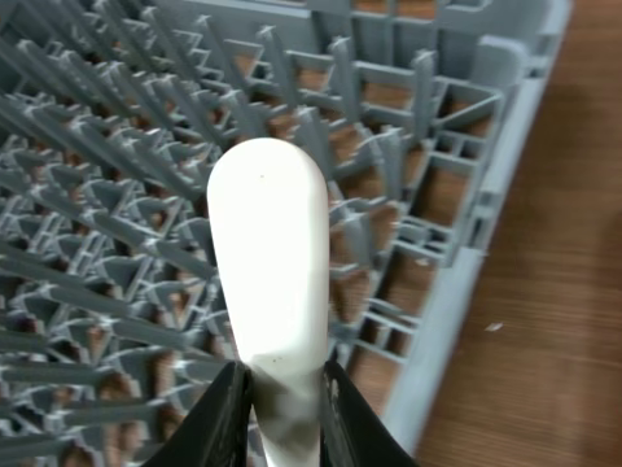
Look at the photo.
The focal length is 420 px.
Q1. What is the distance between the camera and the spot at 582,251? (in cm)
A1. ~27.8 cm

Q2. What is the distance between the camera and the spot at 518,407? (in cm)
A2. ~25.5 cm

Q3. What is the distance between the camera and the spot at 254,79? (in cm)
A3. ~34.6 cm

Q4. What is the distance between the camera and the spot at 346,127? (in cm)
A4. ~32.9 cm

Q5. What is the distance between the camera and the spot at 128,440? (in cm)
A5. ~28.7 cm

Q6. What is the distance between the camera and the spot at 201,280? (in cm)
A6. ~31.0 cm

